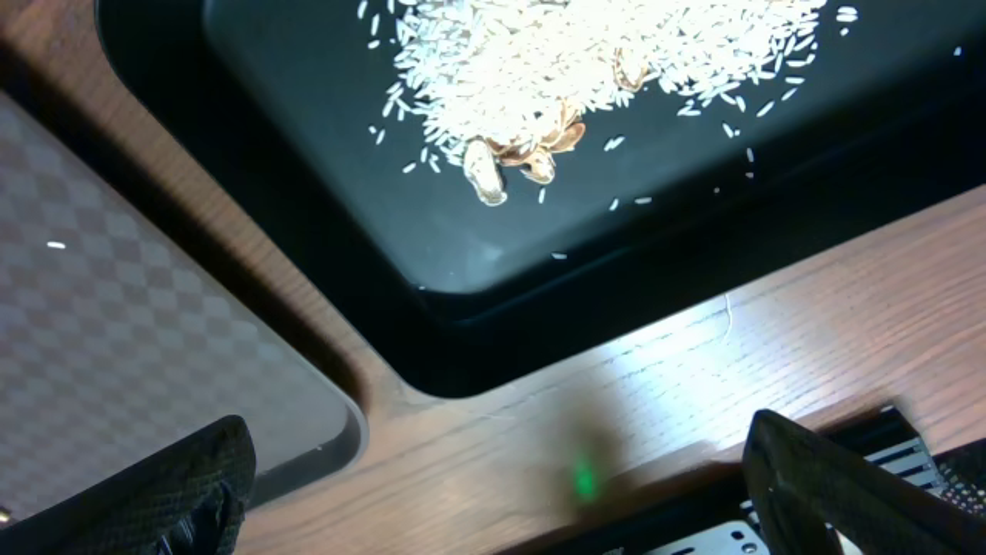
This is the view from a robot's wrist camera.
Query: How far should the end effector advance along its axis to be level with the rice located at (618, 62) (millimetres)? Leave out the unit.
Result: 119
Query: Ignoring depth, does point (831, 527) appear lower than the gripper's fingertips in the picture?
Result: yes
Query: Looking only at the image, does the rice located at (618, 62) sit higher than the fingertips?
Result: yes
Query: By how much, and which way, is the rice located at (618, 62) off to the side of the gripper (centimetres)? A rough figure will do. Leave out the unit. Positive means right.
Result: 5
